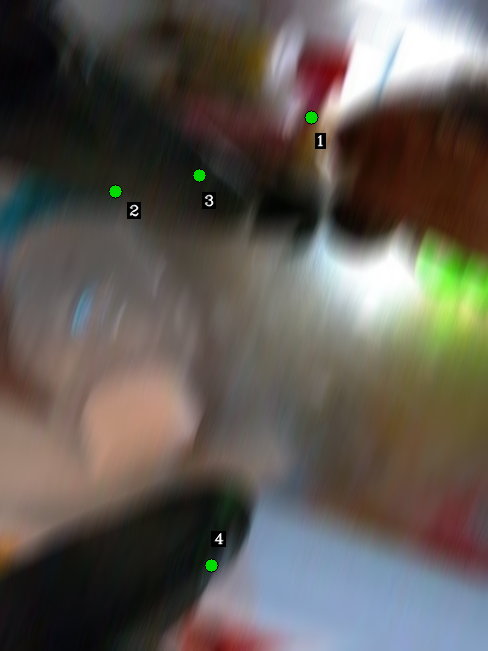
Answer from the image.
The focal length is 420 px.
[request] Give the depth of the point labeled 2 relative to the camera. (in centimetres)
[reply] 7.6 centimeters
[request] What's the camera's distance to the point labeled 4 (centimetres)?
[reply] 7.6 centimeters
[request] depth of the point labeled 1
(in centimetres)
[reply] 35.0 centimeters
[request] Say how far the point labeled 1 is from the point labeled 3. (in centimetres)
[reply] 32.2 centimeters
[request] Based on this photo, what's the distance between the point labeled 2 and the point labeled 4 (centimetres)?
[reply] 7.0 centimeters
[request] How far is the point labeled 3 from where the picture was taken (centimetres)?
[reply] 7.3 centimeters
